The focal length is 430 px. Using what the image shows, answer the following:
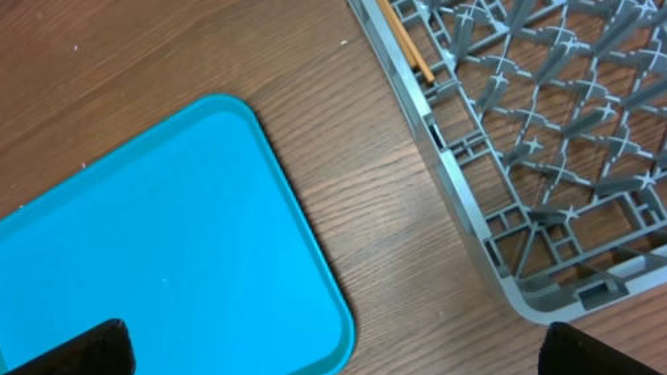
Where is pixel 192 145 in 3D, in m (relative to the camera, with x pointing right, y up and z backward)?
(-0.150, 0.045, -0.454)

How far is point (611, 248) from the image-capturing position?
35.6 cm

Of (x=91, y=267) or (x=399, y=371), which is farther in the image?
(x=91, y=267)

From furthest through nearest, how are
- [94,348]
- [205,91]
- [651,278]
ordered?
[205,91] > [651,278] > [94,348]

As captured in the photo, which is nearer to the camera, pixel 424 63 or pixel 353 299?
pixel 424 63

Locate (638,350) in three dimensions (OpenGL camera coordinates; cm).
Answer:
(25.9, -13.8, -35.8)

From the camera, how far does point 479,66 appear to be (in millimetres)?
391

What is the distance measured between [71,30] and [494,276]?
52.7 centimetres

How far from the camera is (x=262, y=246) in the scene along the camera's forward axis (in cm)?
43.2

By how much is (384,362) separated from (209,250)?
8.15 inches

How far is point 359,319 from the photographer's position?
0.410 meters

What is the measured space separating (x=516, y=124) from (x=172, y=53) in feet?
1.189

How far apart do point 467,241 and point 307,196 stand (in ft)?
0.518

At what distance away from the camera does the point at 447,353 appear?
1.283 ft

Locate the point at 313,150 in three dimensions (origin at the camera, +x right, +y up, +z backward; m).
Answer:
(-0.020, 0.037, -0.428)

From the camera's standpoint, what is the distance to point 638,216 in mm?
350

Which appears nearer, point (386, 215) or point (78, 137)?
point (386, 215)

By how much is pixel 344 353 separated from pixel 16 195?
42.6 cm

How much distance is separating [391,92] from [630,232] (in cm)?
24.1

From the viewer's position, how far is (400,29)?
0.383 meters

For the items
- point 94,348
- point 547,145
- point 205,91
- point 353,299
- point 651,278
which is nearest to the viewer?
point 94,348

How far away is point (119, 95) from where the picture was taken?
0.480 m

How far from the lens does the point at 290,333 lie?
421 mm
